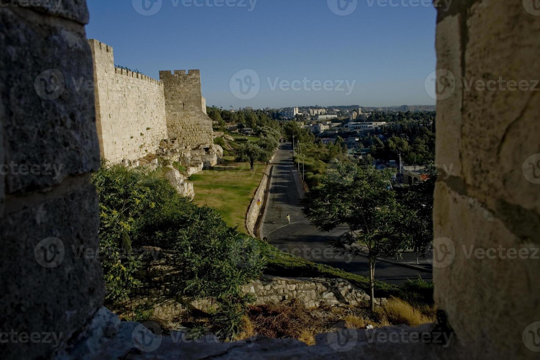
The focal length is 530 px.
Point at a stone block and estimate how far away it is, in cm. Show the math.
Location: (452, 100)
Endpoints: (447, 176), (449, 16)
Apparent size = sqrt((449 - 447)^2 + (176 - 16)^2) = 160 px
Real size ≈ 50.0 cm
Depth = focal length * real size / apparent size = 530 * 50.0 / 160 = 165.6 cm
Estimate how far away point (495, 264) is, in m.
1.558
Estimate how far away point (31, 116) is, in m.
1.609
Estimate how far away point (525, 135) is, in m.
1.514
